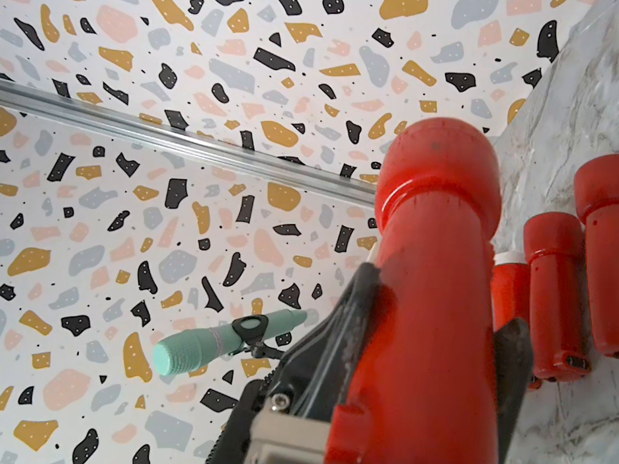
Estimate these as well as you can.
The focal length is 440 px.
The spot at pixel 477,354 appears at a camera distance of 0.097 meters.
The range from the camera to the held flashlight at 426,334 is 0.098 meters.
Looking through the camera, the spot at pixel 422,246 is about 0.119 meters away.
